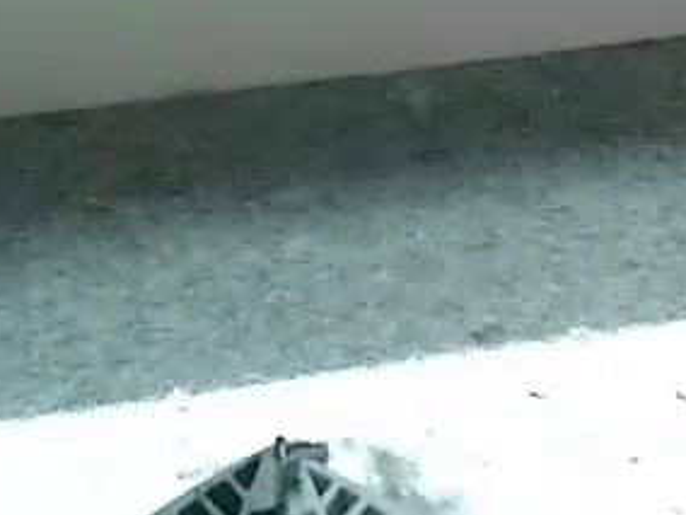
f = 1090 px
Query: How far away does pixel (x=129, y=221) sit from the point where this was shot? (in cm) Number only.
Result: 39.9
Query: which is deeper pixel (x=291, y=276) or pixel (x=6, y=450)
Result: pixel (x=291, y=276)
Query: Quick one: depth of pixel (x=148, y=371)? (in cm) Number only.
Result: 33.5
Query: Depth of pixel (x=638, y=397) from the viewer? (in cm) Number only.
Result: 31.9
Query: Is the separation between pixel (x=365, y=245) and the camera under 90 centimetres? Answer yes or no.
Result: yes
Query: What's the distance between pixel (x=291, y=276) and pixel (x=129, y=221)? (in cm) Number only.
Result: 7.0
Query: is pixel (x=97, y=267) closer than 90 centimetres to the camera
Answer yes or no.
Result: yes
